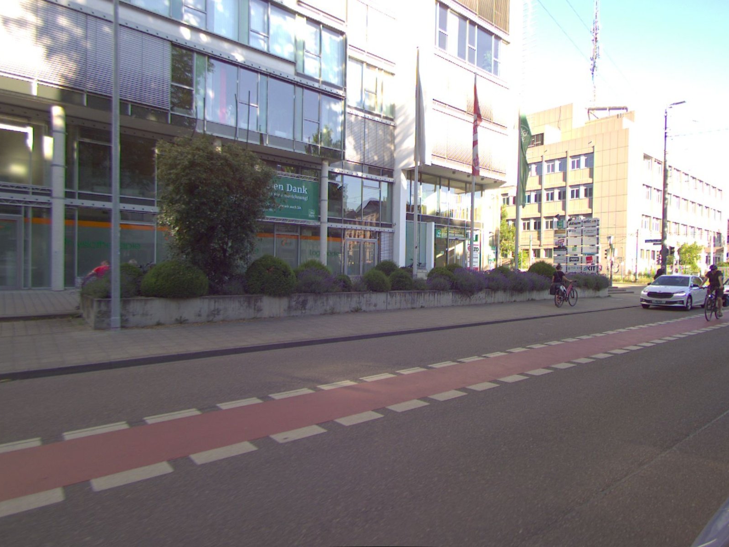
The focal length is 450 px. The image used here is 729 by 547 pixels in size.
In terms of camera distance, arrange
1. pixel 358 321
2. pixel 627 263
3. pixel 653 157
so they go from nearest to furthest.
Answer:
1. pixel 358 321
2. pixel 627 263
3. pixel 653 157

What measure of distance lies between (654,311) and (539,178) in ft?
216

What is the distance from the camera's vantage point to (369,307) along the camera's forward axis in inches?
559

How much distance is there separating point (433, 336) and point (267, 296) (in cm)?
455

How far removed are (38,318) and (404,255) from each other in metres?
19.5

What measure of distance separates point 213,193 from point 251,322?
10.4 feet

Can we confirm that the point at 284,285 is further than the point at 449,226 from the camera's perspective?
No

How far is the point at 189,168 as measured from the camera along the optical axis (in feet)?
35.5

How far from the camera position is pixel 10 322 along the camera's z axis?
10503mm

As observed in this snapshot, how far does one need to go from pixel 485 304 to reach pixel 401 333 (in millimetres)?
7067

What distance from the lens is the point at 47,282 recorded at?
56.8ft

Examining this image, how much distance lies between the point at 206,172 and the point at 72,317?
183 inches

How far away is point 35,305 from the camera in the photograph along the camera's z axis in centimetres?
1236

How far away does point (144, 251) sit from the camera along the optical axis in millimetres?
19237

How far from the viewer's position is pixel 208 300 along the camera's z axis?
11213 mm

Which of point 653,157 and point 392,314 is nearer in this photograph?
point 392,314

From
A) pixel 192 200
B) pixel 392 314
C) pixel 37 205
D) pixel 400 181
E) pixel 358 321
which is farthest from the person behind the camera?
pixel 400 181

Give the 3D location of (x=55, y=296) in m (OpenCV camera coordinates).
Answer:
(-9.37, 0.69, 14.21)

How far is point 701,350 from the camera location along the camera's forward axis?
8436 millimetres

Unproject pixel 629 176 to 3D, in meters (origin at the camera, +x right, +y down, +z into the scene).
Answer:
(39.03, -13.68, 64.62)

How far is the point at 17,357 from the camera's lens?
7.48m

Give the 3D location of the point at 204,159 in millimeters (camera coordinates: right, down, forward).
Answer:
(-3871, -2661, 11130)

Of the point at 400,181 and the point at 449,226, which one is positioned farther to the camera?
the point at 449,226
